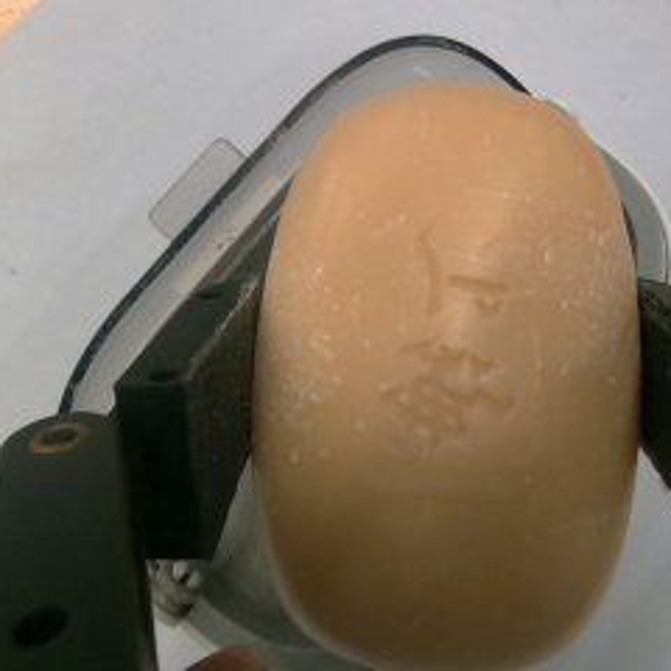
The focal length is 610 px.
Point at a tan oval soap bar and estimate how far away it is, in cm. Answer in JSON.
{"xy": [448, 364], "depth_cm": 7.5}
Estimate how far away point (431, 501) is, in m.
0.075
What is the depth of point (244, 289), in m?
0.095
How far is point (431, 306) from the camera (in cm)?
7.6
